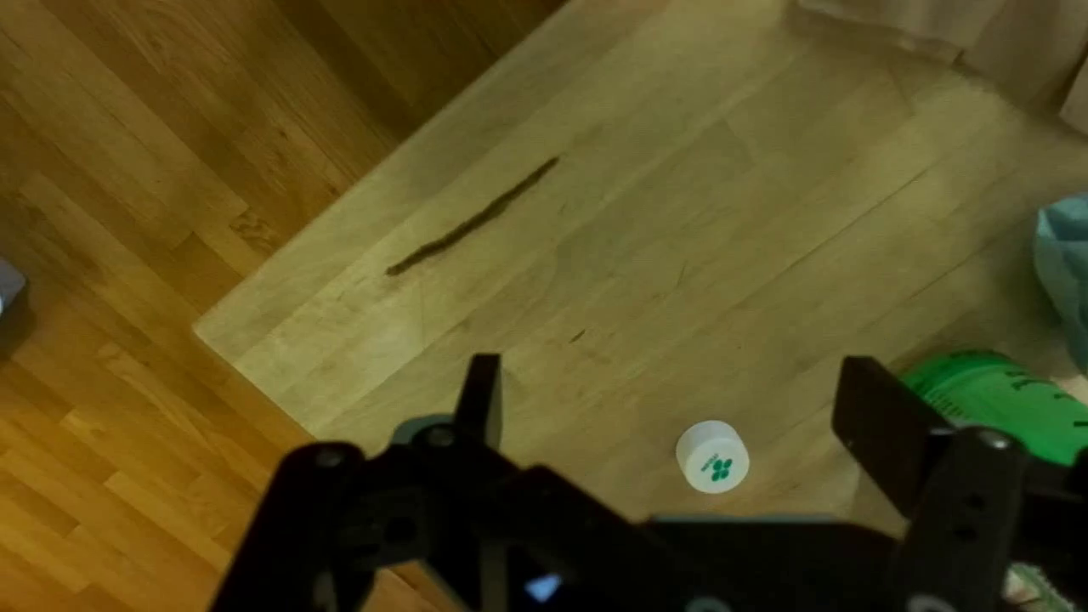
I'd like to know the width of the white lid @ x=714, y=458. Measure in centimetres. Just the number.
3.0
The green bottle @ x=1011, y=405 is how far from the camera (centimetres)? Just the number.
23.6
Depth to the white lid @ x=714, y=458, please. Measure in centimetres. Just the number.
27.7
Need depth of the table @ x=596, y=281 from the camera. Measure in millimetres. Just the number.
259
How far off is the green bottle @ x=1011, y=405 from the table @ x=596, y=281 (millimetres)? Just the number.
164
